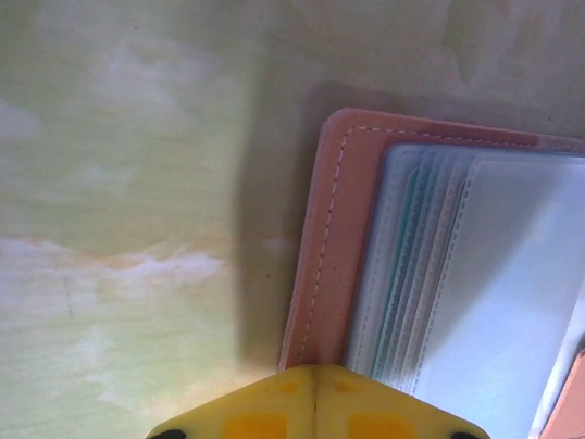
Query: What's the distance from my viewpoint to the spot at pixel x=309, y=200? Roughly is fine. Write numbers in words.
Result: Eight centimetres.
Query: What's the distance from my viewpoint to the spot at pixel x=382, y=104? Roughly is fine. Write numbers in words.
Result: Eight centimetres.
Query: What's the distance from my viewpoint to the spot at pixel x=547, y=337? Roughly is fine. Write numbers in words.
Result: Eleven centimetres.
